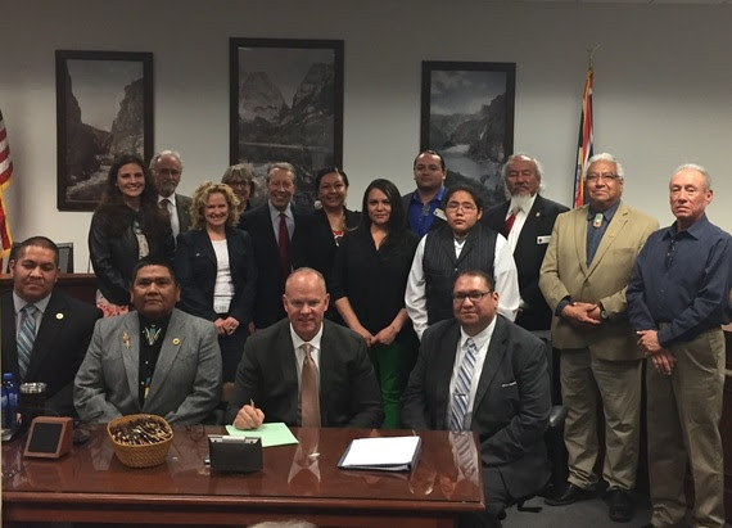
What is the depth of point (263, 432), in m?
2.59
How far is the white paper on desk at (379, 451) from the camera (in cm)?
234.8
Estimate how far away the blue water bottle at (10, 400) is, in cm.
263.7
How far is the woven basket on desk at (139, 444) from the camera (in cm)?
226.0
